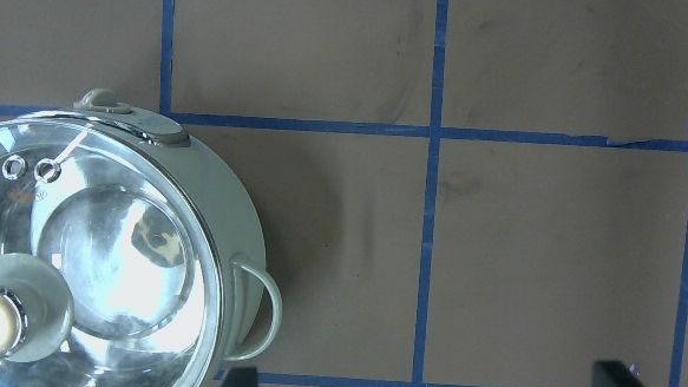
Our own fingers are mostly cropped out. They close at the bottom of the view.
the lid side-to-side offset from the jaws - Left 0.22m
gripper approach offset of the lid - 0.26m
